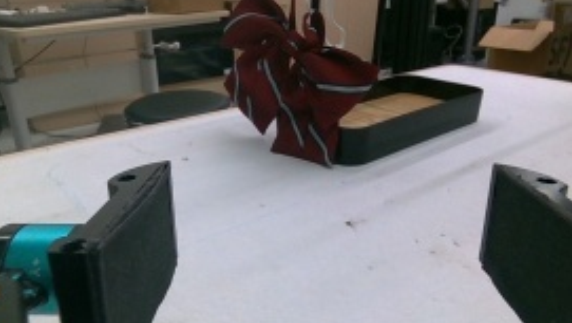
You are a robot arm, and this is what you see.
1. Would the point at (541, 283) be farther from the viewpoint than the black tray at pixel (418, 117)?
no
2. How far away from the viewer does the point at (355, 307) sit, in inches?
roughly 8.0 in
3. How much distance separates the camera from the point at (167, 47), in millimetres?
roughly 2424 mm
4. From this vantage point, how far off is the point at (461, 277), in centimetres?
roughly 22.3 cm
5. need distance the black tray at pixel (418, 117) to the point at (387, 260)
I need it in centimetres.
roughly 18.3 cm
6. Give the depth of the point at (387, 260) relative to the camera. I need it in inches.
roughly 9.3 in
